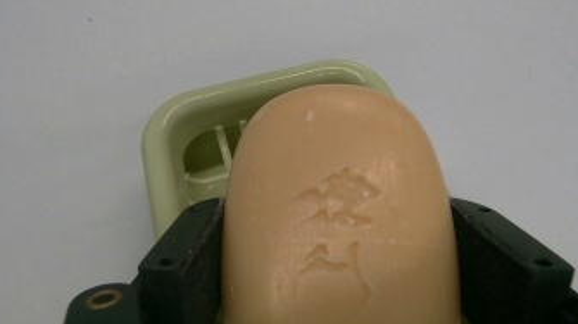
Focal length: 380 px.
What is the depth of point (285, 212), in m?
0.076
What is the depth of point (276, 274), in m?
0.072
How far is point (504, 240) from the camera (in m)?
0.074
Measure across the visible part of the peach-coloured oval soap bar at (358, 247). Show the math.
Actual span ≈ 5.0 cm
Edge pixels: (223, 247), (454, 247)
Span in the image = 454 - 223 = 231 px
